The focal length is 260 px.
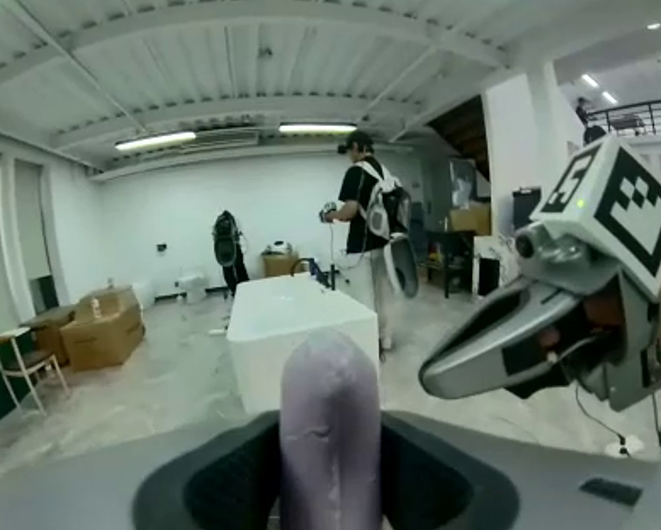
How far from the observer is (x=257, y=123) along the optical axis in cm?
346.8

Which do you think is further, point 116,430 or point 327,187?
point 327,187

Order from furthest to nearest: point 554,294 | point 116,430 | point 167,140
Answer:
point 167,140, point 116,430, point 554,294

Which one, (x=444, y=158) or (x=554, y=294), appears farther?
(x=444, y=158)

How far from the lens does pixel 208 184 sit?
12.684 ft

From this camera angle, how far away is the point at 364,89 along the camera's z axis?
9.974ft

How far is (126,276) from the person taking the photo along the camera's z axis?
3.555 m

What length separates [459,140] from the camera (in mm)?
3765

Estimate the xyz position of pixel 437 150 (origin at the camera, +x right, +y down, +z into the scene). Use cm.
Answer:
(207.0, -225.1, 462.7)

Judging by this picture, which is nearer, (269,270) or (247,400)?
(247,400)

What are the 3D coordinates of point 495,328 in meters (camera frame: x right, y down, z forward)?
(0.102, 0.038, 0.140)

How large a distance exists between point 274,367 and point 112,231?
4204 millimetres

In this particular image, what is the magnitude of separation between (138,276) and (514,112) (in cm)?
567.8

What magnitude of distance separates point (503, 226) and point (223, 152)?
13.263 feet

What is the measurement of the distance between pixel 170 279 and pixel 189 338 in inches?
77.78

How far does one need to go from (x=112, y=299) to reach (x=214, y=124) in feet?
9.032

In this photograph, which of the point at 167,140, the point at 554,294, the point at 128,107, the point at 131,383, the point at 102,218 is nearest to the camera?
the point at 554,294

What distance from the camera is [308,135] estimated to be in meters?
4.147

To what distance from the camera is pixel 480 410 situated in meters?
1.110

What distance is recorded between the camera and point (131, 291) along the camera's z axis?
7.592ft

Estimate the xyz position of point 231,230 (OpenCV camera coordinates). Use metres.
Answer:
(-1.281, -0.468, 3.212)

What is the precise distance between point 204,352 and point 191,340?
0.377 metres

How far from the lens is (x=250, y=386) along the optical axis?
1.060 m
